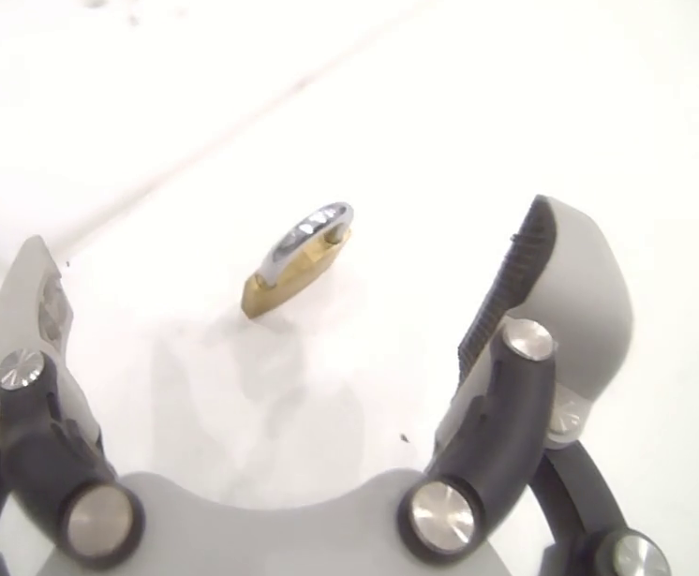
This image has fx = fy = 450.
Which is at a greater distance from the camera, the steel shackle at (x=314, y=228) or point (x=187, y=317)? Point (x=187, y=317).
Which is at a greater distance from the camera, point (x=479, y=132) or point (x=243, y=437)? Point (x=479, y=132).
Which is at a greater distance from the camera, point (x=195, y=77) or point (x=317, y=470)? Point (x=195, y=77).
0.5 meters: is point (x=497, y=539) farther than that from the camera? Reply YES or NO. NO.
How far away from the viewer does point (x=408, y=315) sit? About 0.207 meters.
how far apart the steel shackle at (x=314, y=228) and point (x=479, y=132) About 0.153 meters.
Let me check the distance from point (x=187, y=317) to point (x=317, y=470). About 0.077 meters.
